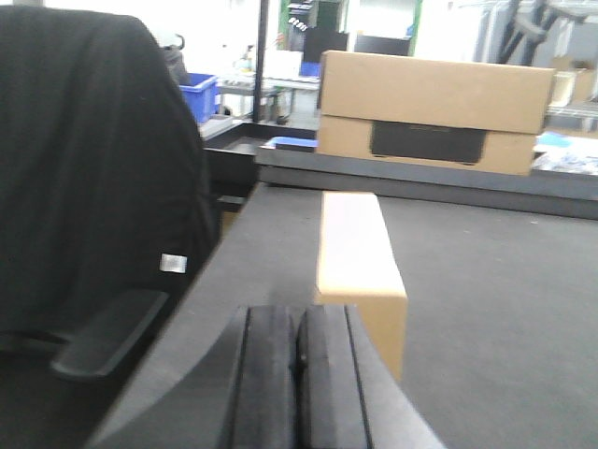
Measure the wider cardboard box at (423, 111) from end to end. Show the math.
Physical size: about 46.1 cm
Opposite edges: (321, 102), (541, 122)
Size in pixels = sqrt((541 - 321)^2 + (122 - 102)^2) = 221 px
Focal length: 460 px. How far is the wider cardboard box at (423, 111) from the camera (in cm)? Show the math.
Depth = focal length * physical size / size in pixels = 460 * 46.1 / 221 = 96.0 cm
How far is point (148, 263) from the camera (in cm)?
84.9
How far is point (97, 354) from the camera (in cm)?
60.2
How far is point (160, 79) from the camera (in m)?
0.86
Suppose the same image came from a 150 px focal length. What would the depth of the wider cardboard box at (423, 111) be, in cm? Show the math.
Depth = focal length * physical size / size in pixels = 150 * 46.1 / 221 = 31.3 cm
